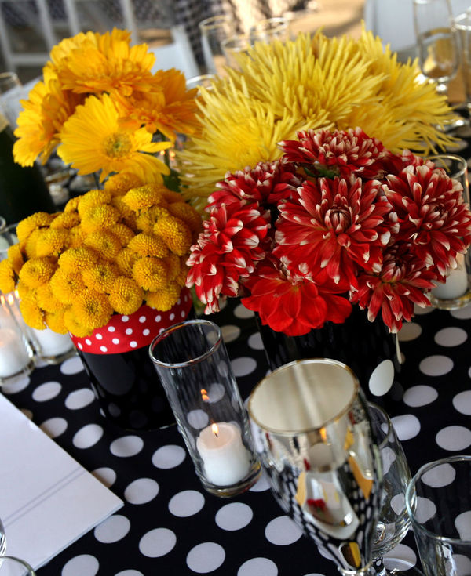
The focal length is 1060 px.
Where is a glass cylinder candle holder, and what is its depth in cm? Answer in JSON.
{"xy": [207, 406], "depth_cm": 87.8}
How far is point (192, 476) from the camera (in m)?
0.932
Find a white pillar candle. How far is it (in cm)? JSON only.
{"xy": [223, 454], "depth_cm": 88.0}
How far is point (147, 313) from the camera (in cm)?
94.0
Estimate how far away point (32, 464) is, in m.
0.982
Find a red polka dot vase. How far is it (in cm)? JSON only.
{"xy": [130, 365], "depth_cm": 96.2}
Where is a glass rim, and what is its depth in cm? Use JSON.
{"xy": [310, 428], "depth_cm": 65.9}
